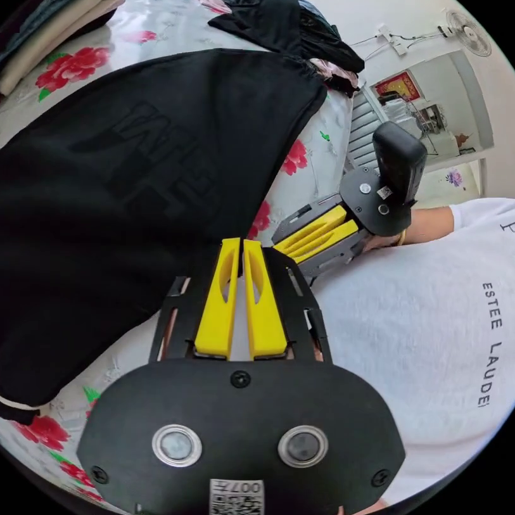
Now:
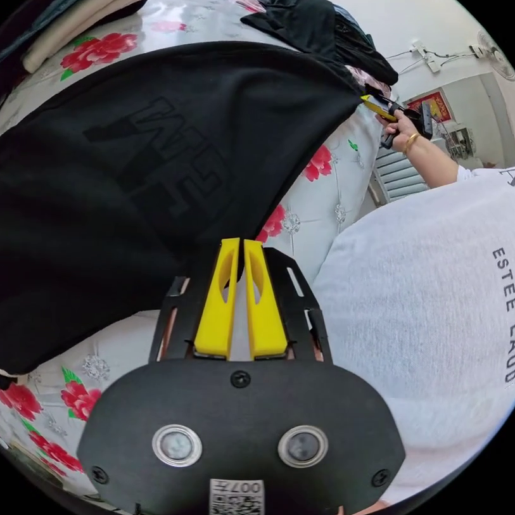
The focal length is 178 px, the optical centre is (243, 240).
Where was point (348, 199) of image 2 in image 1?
[325, 187]
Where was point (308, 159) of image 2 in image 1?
[285, 155]
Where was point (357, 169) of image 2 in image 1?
[331, 158]
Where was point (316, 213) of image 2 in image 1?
[298, 205]
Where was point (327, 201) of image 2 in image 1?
[306, 192]
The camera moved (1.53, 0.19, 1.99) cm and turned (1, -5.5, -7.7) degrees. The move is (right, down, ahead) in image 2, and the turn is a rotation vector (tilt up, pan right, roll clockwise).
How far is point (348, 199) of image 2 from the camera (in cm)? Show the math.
Match in image 1: (325, 187)
Lens distortion: too large to triangulate
Depth ≈ 33.7 cm
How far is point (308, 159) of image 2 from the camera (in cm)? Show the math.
Match in image 1: (285, 155)
Lens distortion: too large to triangulate
Depth ≈ 28.3 cm
